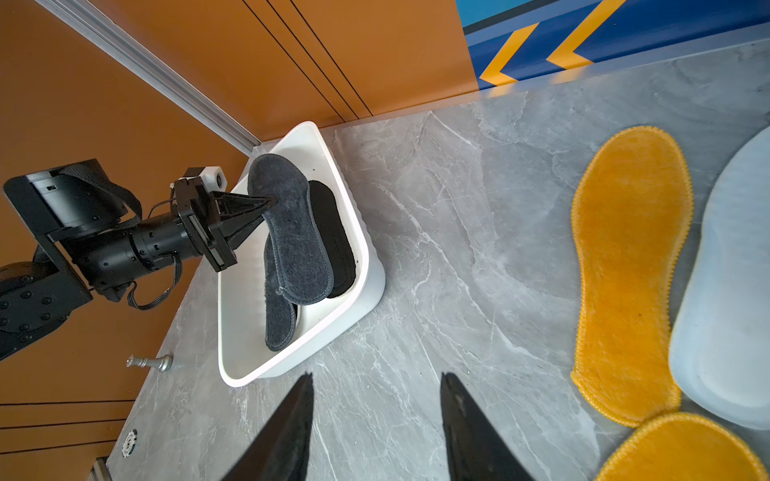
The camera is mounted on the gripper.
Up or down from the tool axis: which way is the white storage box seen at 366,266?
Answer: Down.
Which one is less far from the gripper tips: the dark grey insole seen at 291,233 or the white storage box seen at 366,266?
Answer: The white storage box.
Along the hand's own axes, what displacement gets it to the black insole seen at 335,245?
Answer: 6.5 cm to the left / 10.7 cm down / 29.3 cm forward.
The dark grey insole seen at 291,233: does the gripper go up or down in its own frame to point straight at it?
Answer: Down.
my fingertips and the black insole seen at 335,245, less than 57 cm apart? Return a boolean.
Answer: True
